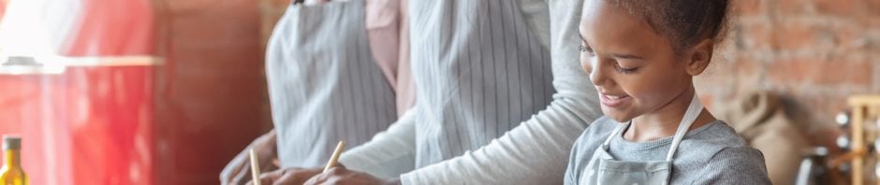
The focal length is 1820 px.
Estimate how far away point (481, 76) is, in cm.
354.7
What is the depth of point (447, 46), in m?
3.590
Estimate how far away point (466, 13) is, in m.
3.560
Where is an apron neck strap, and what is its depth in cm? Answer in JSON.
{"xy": [685, 124], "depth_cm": 286.9}
